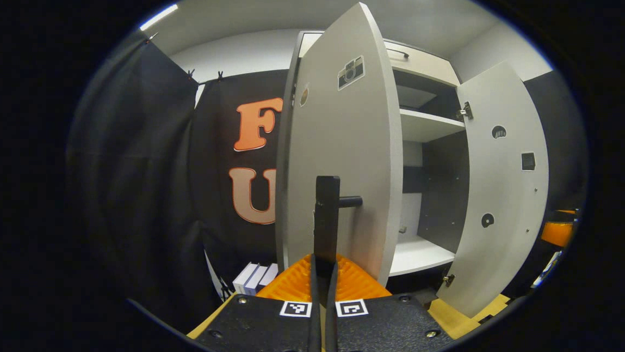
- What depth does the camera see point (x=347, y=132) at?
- about 15.7 cm
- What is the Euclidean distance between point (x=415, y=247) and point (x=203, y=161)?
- about 104.8 cm
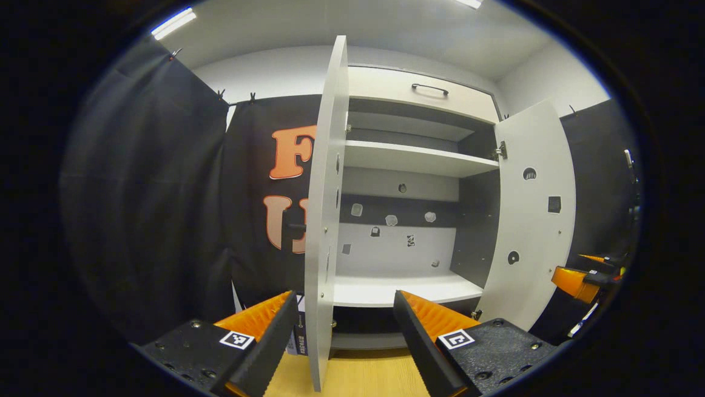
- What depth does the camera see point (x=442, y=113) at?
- about 48.6 cm
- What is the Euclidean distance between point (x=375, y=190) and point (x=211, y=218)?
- about 79.7 cm
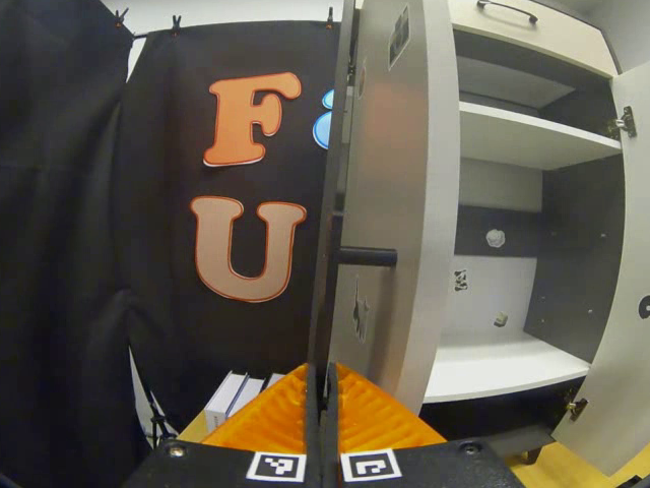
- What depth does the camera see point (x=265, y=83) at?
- about 78.1 cm
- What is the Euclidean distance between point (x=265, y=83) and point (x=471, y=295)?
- about 80.9 cm
